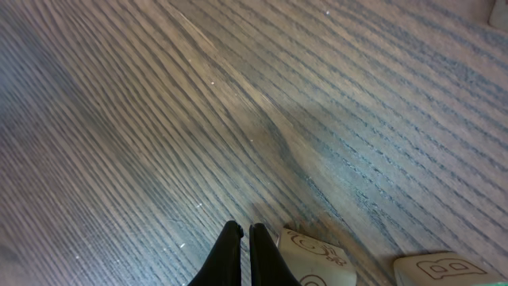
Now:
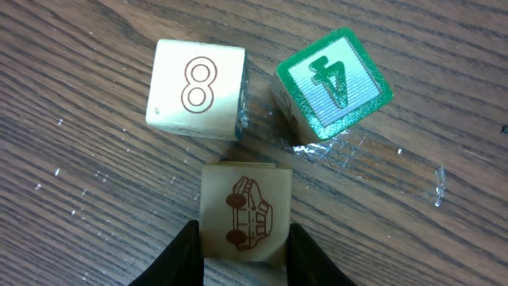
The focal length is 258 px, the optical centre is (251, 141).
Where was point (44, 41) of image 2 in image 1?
[211, 131]
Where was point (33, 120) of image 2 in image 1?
[179, 193]
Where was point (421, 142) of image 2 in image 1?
out of view
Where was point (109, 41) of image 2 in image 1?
[264, 154]
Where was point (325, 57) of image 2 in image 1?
out of view
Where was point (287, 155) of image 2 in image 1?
out of view
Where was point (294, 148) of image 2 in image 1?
out of view
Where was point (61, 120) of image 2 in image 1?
[200, 204]
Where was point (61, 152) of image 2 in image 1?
[191, 231]
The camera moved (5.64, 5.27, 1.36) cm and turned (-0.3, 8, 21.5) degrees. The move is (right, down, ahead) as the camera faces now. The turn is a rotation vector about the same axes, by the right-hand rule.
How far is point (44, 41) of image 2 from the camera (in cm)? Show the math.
Same point in image 1: (211, 131)
Lens distortion: small
Corrected for the turn = (211, 131) rotated by (0.3, -8, -21.5) degrees = (173, 152)
Shift in x = 173 - 44 = 129 px
Pixels from centre = 173 - 251 = -78 px
Depth = (focal length · move right - pixels from centre · move ahead) / shift = (258 · 5.64 - (-78) · 1.36) / 129 = (1455.12 - (-106.08)) / 129 = 1561.2 / 129 = 12.1 cm
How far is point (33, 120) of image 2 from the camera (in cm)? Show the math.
Same point in image 1: (179, 193)
Lens distortion: small
Corrected for the turn = (179, 193) rotated by (0.3, -8, -21.5) degrees = (165, 224)
Shift in x = 165 - 33 = 132 px
Pixels from centre = 165 - 251 = -86 px
Depth = (focal length · move right - pixels from centre · move ahead) / shift = (258 · 5.64 - (-86) · 1.36) / 132 = (1455.12 - (-116.96)) / 132 = 1572.08 / 132 = 11.9 cm
